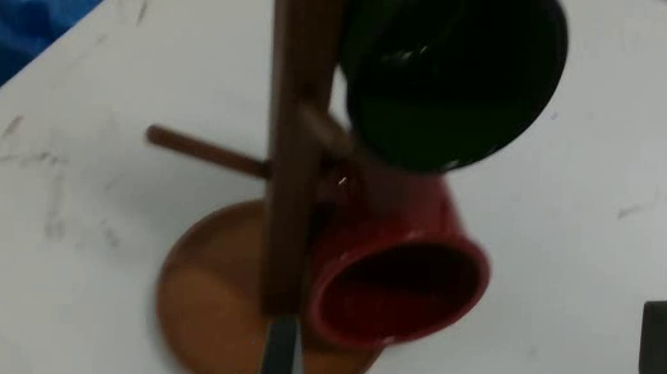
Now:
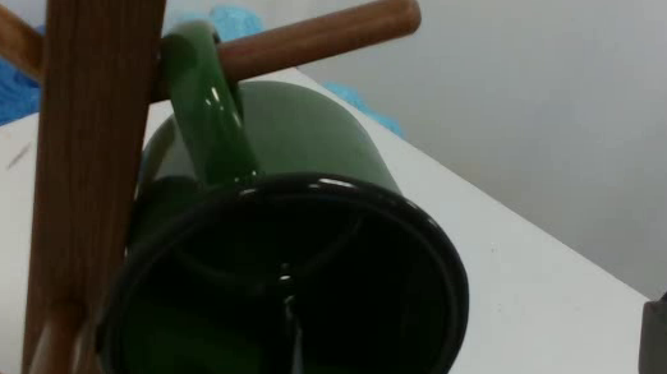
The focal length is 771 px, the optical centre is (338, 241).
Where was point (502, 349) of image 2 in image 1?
[569, 94]
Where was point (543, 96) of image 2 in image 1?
out of view
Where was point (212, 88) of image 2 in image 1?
out of view
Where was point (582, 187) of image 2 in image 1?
out of view
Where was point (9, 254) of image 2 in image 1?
[167, 95]
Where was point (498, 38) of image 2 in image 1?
out of view
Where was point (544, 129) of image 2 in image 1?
out of view
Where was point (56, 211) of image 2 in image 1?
[294, 40]
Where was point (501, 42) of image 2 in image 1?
out of view
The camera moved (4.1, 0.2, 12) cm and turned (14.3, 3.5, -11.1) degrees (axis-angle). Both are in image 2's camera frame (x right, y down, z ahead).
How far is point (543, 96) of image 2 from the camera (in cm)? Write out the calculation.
Same point in image 1: out of view, so can't triangulate
Estimated depth ≈ 102.4 cm
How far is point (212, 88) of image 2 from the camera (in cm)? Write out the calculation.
Same point in image 1: out of view, so can't triangulate
Estimated depth ≈ 17.1 cm
